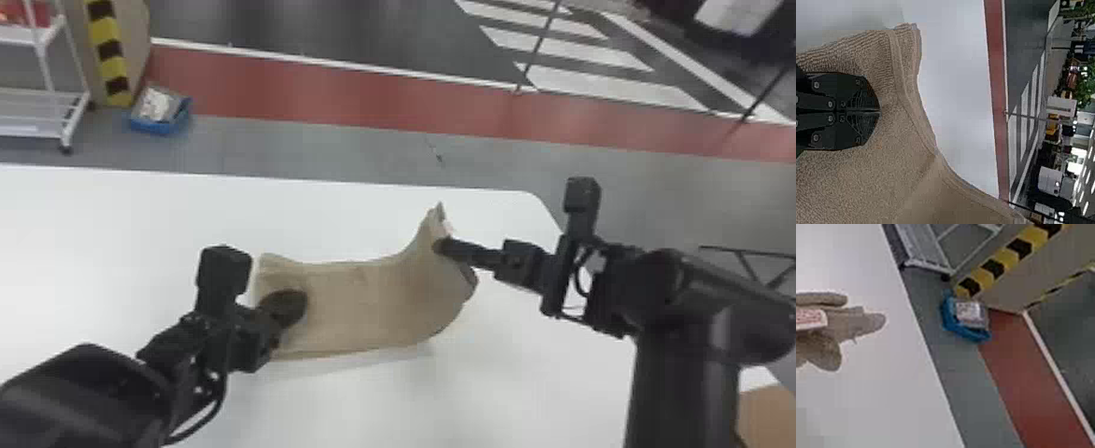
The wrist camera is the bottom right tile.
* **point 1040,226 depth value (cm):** 212.1
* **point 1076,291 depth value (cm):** 481.5
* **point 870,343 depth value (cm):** 43.2
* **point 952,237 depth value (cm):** 245.2
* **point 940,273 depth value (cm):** 247.7
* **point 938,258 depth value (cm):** 240.7
